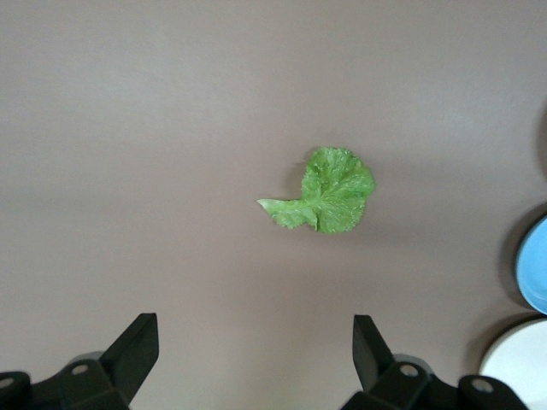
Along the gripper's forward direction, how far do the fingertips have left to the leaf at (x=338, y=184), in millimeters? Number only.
331
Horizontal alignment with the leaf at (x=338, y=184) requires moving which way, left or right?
right
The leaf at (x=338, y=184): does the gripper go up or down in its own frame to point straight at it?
up
